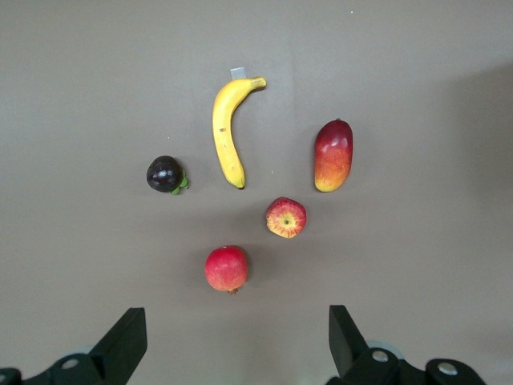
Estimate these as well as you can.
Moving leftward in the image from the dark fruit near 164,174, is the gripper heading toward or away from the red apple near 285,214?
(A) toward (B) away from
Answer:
B
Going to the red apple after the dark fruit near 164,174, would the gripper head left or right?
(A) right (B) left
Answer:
A
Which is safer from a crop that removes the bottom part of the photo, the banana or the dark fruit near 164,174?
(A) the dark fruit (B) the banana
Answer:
B
